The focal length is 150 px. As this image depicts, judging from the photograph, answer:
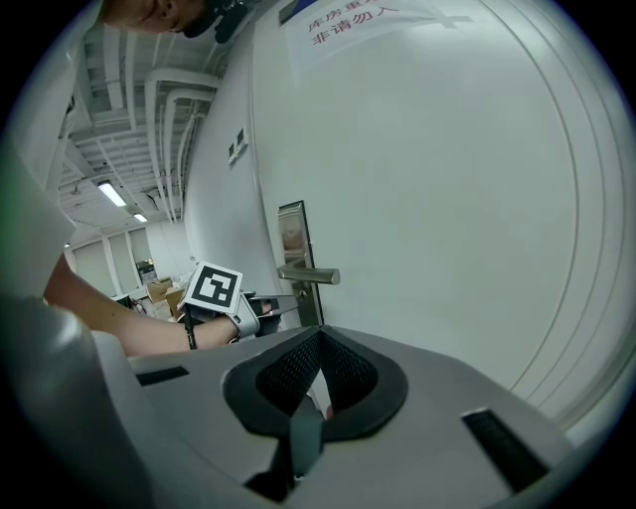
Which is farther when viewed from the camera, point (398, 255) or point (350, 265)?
point (350, 265)

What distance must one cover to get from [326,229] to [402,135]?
18.3 centimetres

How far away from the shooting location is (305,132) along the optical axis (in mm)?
230

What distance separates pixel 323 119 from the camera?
0.670 ft

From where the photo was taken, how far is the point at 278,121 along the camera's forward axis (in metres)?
0.260

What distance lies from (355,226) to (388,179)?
0.082 metres

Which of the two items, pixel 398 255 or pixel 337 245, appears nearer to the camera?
pixel 398 255

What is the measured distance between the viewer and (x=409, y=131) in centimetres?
14.3

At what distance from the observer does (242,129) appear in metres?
0.456

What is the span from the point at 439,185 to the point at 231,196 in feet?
2.614

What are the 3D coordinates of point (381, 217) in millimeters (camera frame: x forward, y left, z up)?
(198, -86, 49)

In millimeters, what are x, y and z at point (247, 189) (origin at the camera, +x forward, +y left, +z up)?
(521, 278, 241)

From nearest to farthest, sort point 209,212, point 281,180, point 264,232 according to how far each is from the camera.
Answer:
point 281,180, point 264,232, point 209,212

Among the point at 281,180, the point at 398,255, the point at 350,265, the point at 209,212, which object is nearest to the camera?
the point at 398,255

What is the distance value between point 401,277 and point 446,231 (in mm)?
88

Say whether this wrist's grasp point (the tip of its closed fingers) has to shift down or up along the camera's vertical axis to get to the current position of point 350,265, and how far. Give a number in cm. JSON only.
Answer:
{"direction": "up", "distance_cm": 2.9}

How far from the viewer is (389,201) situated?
0.186 metres

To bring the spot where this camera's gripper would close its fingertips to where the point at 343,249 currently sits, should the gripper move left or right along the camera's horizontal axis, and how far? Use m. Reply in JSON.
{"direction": "right", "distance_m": 0.046}

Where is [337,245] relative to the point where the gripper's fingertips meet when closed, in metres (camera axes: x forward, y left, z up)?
(0.147, -0.037, 0.065)

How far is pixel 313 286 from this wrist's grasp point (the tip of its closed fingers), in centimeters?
19.8

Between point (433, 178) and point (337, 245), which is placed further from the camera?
point (337, 245)

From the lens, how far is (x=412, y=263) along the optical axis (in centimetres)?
18.7

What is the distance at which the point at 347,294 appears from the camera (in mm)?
267

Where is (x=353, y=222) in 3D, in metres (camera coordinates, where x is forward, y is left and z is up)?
(0.226, -0.052, 0.046)

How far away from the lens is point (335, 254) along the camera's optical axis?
261mm

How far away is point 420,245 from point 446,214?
0.168 ft

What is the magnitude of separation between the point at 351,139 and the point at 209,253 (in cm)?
176.5
